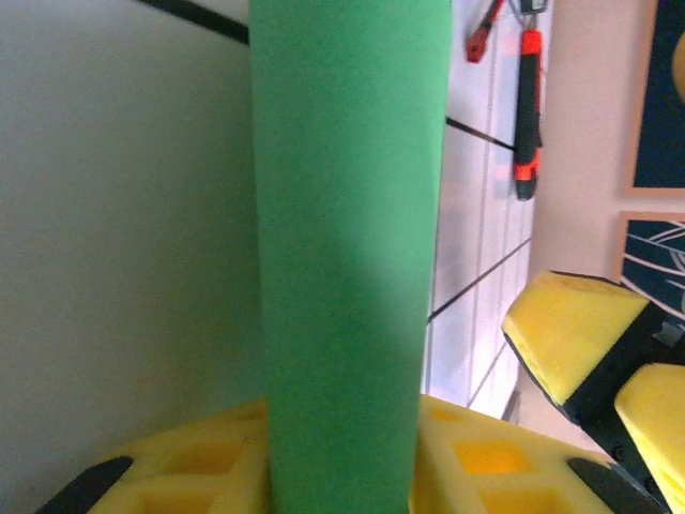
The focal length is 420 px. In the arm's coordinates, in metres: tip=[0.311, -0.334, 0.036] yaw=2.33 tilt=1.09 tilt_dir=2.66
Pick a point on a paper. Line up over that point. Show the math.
Paper: at (348, 247)
Spot straight below the gripper: (257, 387)
Offset right in the picture ≈ -0.037 m, after correcting for the viewing angle (in raw pixels, the point is right of the landing spot)
Offset up in the picture ≈ 0.044 m
Picture right, in the arm's axes = (cos(yaw), sin(yaw)) = (cos(2.33), sin(2.33)) = (-0.688, 0.725)
Picture up, in the arm's axes = (-sin(yaw), cos(yaw)) = (-0.725, -0.688)
Move = offset right × picture right + offset up × picture up = -0.037 × (-0.688, 0.725) + 0.044 × (-0.725, -0.688) = (-0.006, -0.057) m
Goal = tip + move = (0.311, -0.334) + (-0.006, -0.057) = (0.305, -0.391) m
Distance to move = √((-0.006)² + (-0.057)²) = 0.057 m
Lined up before the move (within 0.02 m)? 0.057 ≥ 0.02, so no
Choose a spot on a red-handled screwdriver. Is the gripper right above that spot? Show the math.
Red-handled screwdriver: at (524, 106)
Spot straight below the gripper: (257, 387)
Offset right in the picture ≈ 0.334 m
Offset up in the picture ≈ 0.118 m
Picture right, in the arm's axes = (cos(yaw), sin(yaw)) = (cos(2.33), sin(2.33)) = (-0.688, 0.725)
Picture up, in the arm's axes = (-sin(yaw), cos(yaw)) = (-0.725, -0.688)
Move = offset right × picture right + offset up × picture up = 0.334 × (-0.688, 0.725) + 0.118 × (-0.725, -0.688) = (-0.315, 0.161) m
Goal = tip + move = (0.311, -0.334) + (-0.315, 0.161) = (-0.004, -0.173) m
Distance to move = √((-0.315)² + 0.161²) = 0.354 m
Lined up (within 0.02 m)? 0.354 ≥ 0.02, so no
